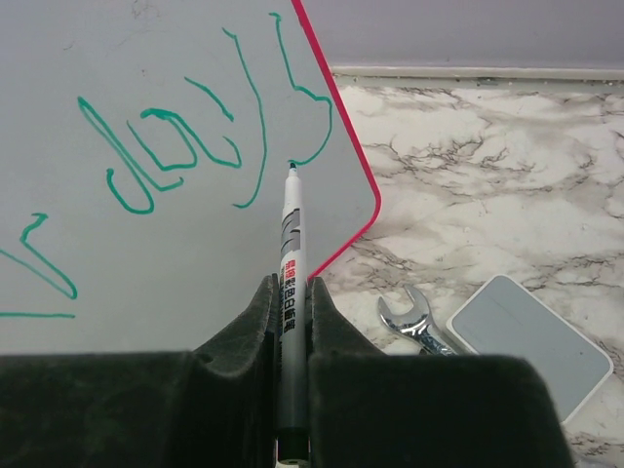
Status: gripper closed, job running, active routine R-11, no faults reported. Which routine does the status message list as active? R-11
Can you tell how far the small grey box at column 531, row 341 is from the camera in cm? roughly 28.7 cm
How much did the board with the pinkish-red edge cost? The photo can't show what the board cost, so I can't tell.
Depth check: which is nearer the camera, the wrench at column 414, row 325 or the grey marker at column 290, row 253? the grey marker
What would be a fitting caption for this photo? A black gripper holds a marker to a white board covered in green strokes.
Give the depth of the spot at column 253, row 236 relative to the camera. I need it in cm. roughly 28.8 cm
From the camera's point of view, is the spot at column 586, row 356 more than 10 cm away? yes
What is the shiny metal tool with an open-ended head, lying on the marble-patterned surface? A wrench
